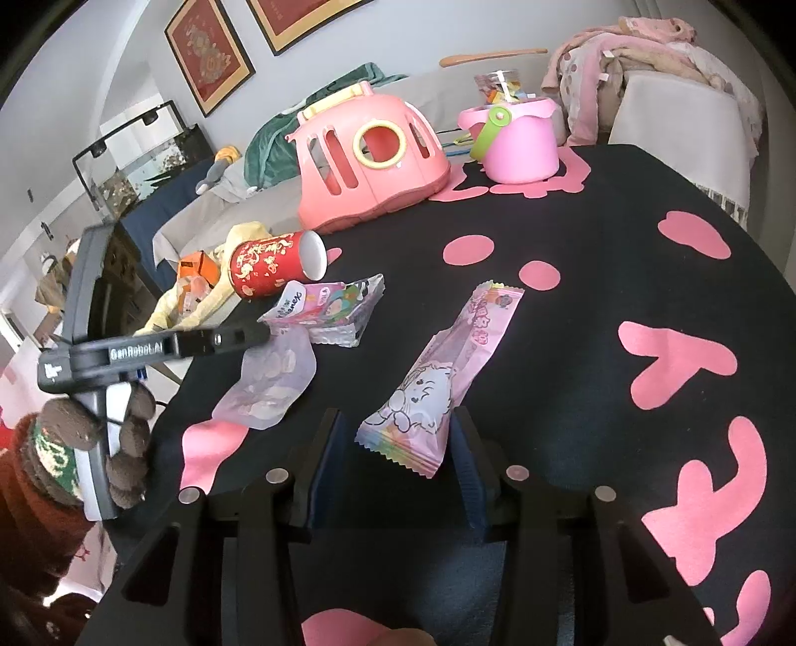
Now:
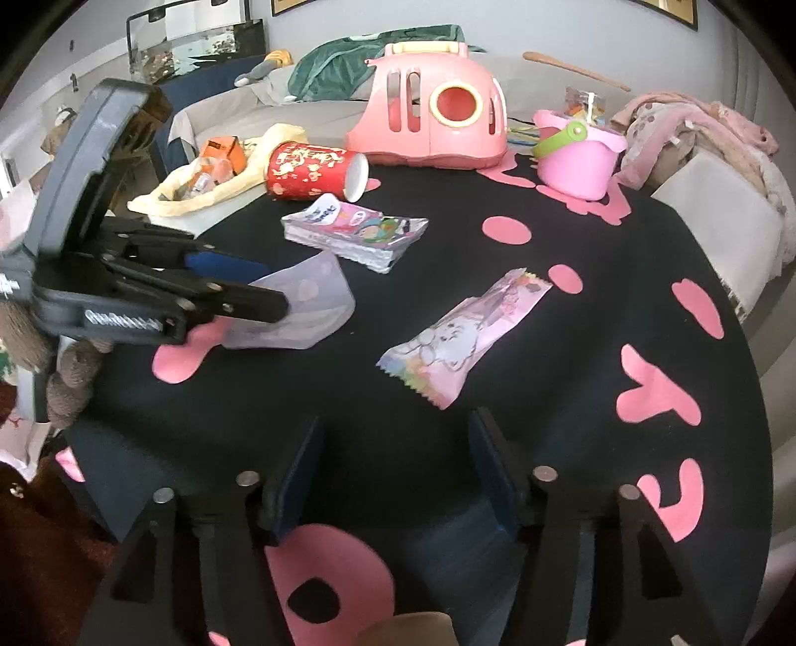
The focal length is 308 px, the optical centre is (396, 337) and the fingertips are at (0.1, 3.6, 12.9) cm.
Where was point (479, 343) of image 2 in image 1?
[455, 391]
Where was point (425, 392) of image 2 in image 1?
[409, 463]
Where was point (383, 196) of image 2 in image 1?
[346, 262]
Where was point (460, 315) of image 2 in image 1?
[427, 365]
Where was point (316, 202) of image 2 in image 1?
[284, 293]
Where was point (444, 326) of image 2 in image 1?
[412, 384]
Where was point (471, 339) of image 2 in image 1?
[444, 392]
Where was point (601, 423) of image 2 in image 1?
[618, 425]
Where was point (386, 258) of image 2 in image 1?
[351, 332]
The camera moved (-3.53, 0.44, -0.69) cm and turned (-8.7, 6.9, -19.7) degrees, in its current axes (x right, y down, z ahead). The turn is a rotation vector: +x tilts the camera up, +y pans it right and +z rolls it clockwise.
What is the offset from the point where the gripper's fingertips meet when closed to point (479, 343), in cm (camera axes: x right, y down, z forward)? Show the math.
Match in image 1: (455, 391)
Lens distortion: small
Without the rotation = (455, 391) rotated by (8.7, -6.9, 19.7) degrees = (404, 354)
Parallax in x = 404 - 479 = -75 px
Pixels from centre = 404 - 396 = 8 px
Depth = (focal length · move right - pixels from centre · move ahead) / parallax = (308 · (-3.53) - 8 · (-0.69)) / (-75) = (-1087.24 - (-5.52)) / (-75) = -1081.72 / (-75) = 14.4 cm
Right of the camera = (x - centre x) · depth / focal length = (479 - 396) · 14.4 / 308 = 3.9 cm
Down from the camera = (y - centre y) · depth / focal length = (343 - 337) · 14.4 / 308 = 0.3 cm
From the fingertips = (right, down, depth) - fingertips = (3.9, 0.3, 14.4) - (0.1, 3.6, 12.9) = (3.8, -3.3, 1.5) cm
Between the fingers? no
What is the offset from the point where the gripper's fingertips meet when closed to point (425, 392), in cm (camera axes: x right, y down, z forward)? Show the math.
Match in image 1: (409, 463)
Lens distortion: small
Without the rotation = (409, 463) rotated by (8.7, -6.9, 19.7) degrees = (339, 404)
Parallax in x = 339 - 425 = -86 px
Pixels from centre = 339 - 396 = -57 px
Depth = (focal length · move right - pixels from centre · move ahead) / parallax = (308 · (-3.53) - (-57) · (-0.69)) / (-86) = (-1087.24 - 39.33) / (-86) = -1126.57 / (-86) = 13.1 cm
Right of the camera = (x - centre x) · depth / focal length = (425 - 396) · 13.1 / 308 = 1.2 cm
Down from the camera = (y - centre y) · depth / focal length = (392 - 337) · 13.1 / 308 = 2.3 cm
From the fingertips = (right, down, depth) - fingertips = (1.2, 2.3, 13.1) - (0.1, 3.6, 12.9) = (1.1, -1.3, 0.2) cm
Between the fingers? maybe
